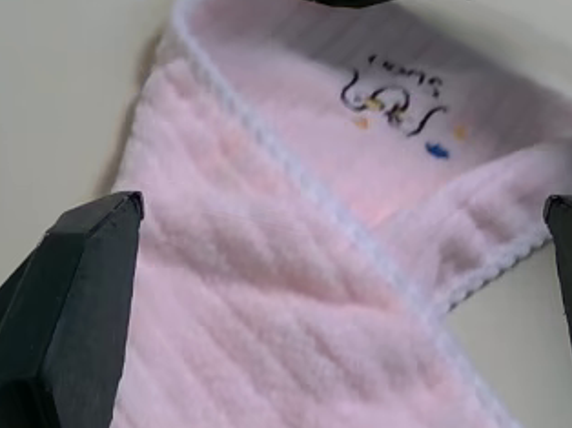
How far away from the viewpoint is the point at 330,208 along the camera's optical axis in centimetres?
26.3

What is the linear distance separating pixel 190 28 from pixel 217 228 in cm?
13.5

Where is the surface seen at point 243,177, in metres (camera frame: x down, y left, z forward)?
(-0.014, 0.016, 0.274)

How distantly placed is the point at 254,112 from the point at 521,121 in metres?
0.14

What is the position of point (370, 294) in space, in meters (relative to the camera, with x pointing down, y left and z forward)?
(0.028, -0.029, 0.250)

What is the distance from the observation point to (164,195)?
0.27 meters

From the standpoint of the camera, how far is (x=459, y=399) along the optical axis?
0.25m

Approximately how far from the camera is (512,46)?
1.294 feet

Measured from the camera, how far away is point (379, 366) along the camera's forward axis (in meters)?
0.24

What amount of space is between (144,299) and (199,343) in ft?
0.08

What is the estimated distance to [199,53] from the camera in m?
0.34

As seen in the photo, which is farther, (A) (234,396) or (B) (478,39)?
(B) (478,39)

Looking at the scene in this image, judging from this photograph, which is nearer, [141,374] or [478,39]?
[141,374]

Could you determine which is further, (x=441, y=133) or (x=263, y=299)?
(x=441, y=133)

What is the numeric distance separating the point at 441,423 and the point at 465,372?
2.1cm

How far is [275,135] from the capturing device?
29.5 cm

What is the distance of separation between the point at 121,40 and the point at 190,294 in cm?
14.8

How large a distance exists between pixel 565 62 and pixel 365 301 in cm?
22.5

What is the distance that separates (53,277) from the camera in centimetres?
9.3

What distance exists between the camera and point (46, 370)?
0.263ft

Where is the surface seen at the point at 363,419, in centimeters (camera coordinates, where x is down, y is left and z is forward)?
(6.5, -2.4, 23.0)
